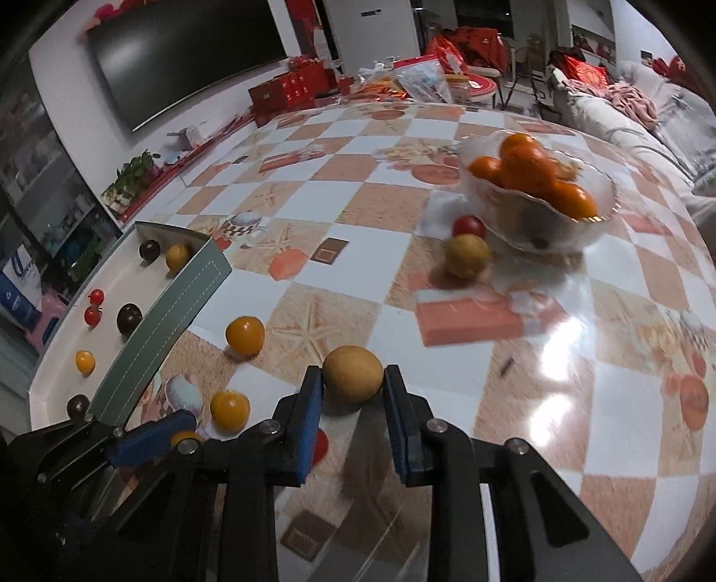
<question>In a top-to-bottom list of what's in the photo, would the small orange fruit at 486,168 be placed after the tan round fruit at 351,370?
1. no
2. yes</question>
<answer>1.</answer>
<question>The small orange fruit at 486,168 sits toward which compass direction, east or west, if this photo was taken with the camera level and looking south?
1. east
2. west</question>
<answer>2.</answer>
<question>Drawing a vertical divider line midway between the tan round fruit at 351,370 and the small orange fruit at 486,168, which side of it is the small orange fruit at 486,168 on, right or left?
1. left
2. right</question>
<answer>2.</answer>
